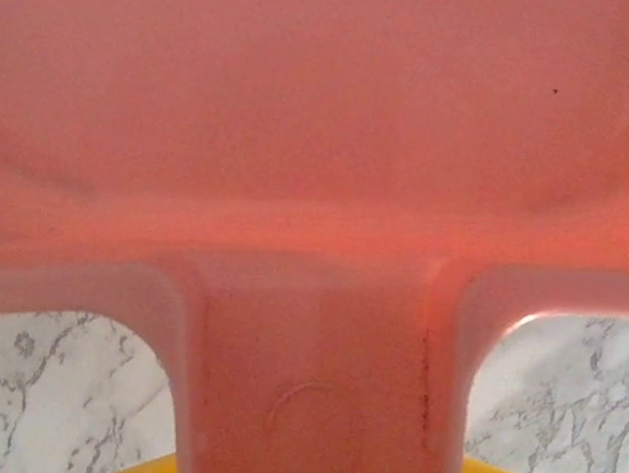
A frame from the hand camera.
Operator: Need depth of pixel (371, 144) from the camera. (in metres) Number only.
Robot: 0.098
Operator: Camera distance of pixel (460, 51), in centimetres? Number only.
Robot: 9.6
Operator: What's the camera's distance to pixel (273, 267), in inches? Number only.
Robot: 2.1
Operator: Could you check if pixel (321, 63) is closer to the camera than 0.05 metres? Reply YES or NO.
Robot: NO
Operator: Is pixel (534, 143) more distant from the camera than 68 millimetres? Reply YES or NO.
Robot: YES
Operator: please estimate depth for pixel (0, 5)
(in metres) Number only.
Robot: 0.093
